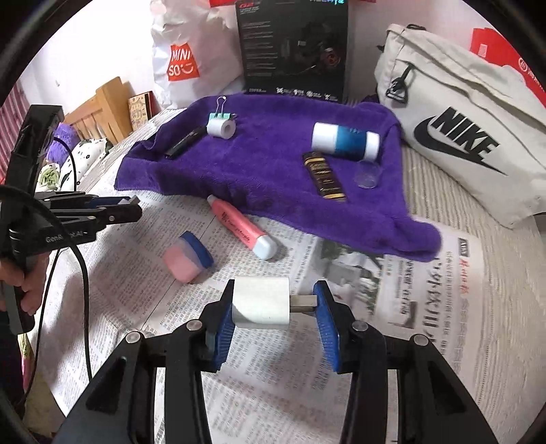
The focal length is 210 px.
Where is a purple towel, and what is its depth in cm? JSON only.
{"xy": [256, 170], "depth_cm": 22.5}
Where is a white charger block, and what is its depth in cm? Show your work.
Position in the image: (260, 299)
Opposite edges: (260, 329), (261, 276)
Apparent size = sqrt((261 - 260)^2 + (329 - 276)^2) = 53 px
Actual size ≈ 2.7 cm
Distance = focal length * actual size / apparent size = 210 * 2.7 / 53 = 10.7 cm
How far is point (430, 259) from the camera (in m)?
0.15
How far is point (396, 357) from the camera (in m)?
0.06
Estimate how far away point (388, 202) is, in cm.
15.4
